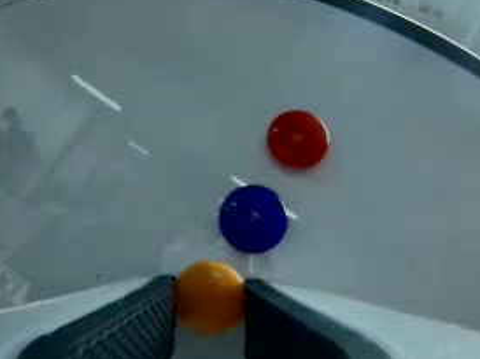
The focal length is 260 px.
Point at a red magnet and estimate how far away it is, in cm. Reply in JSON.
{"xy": [298, 139], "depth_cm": 11.1}
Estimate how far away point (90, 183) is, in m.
0.120
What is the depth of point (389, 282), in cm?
8.7
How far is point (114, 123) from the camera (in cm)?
13.1
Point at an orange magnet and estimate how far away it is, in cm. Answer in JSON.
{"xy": [209, 295], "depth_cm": 9.8}
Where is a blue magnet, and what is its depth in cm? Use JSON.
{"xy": [251, 218], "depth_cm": 10.2}
